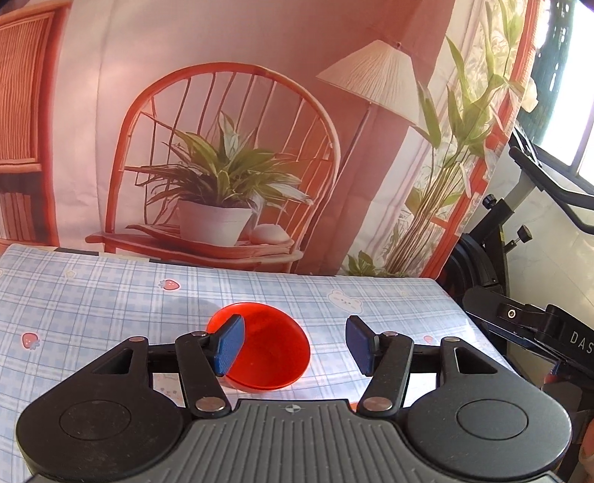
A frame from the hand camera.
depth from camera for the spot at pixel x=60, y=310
About 267 millimeters.

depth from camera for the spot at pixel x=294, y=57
About 387 millimeters.

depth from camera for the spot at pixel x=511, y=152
About 560 millimeters.

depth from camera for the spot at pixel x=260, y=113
About 431 millimeters.

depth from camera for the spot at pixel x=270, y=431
About 50 millimeters.

